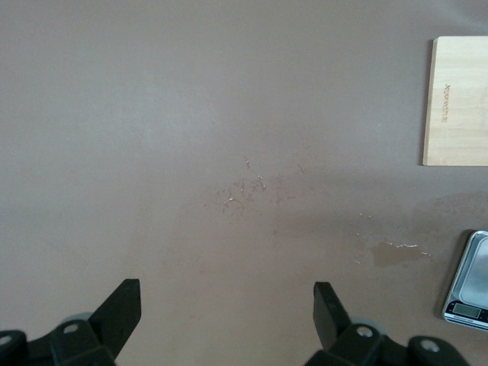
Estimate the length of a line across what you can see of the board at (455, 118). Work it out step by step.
Real span ≈ 24.1 cm
Edge pixels: (455, 36), (455, 165)
Span in pixels = 165 - 36 = 129 px
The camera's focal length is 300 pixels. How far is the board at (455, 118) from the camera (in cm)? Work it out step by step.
Depth = focal length × real span / span in pixels = 300 × 24.1 / 129 = 56.0 cm
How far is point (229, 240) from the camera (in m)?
0.623
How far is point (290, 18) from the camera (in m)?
0.561
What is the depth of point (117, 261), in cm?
63.5
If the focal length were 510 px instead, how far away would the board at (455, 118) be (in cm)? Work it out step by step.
Depth = focal length × real span / span in pixels = 510 × 24.1 / 129 = 95.3 cm
